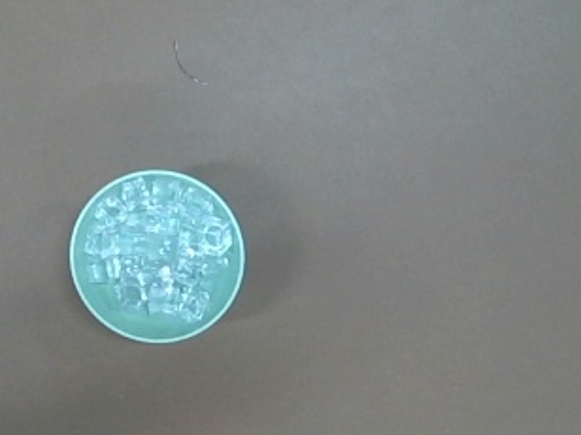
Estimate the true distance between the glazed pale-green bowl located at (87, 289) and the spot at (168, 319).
around 2.7 inches
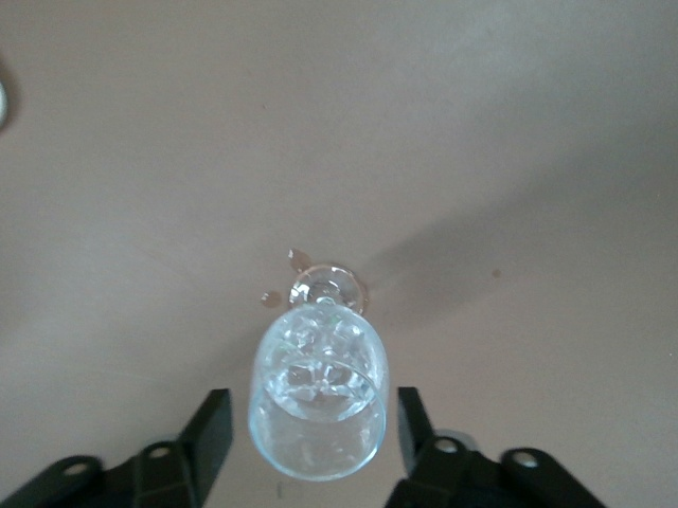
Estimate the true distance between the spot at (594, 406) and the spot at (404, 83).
around 14.3 inches
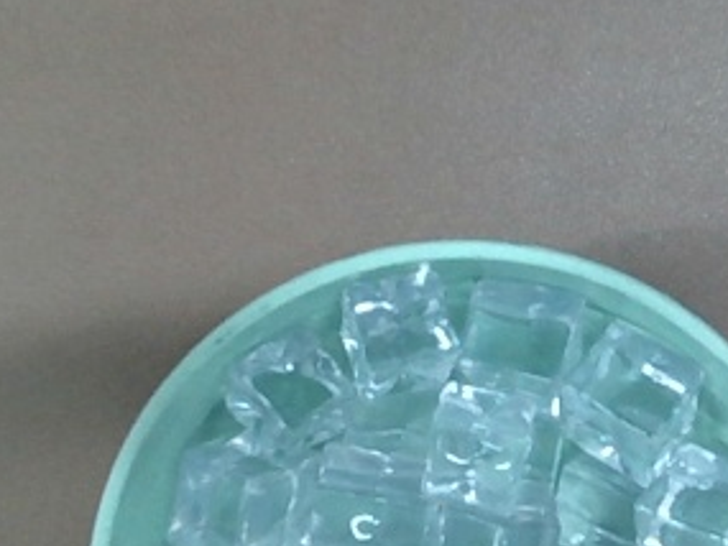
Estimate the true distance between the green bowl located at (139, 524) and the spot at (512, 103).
around 4.5 inches
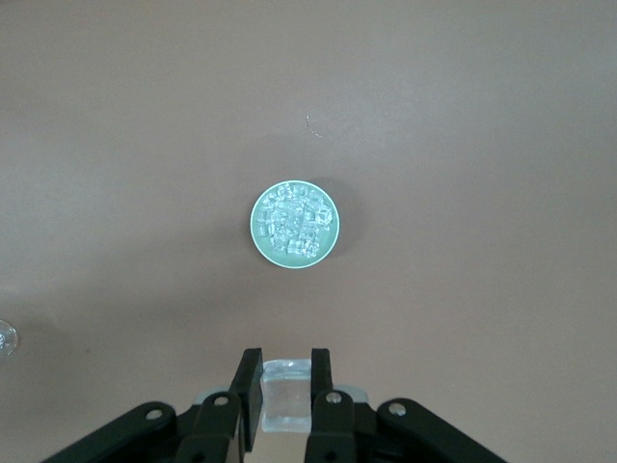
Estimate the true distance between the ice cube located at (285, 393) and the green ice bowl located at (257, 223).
around 16.9 inches
